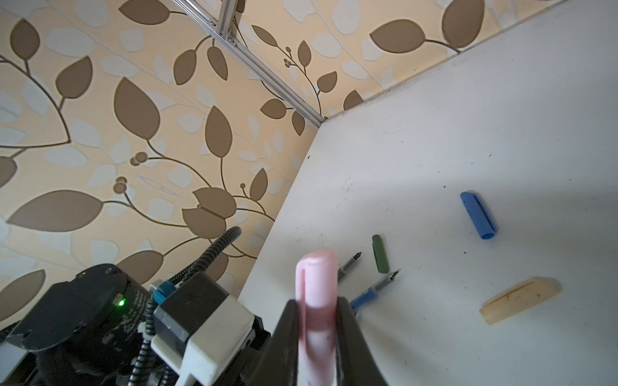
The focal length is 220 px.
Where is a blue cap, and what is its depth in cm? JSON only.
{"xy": [478, 215], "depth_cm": 24.1}
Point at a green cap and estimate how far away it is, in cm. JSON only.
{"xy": [380, 252], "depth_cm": 32.1}
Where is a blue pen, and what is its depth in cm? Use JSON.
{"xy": [374, 292], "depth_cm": 29.9}
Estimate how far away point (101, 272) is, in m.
0.174
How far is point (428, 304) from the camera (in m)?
0.247
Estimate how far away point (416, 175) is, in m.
0.351
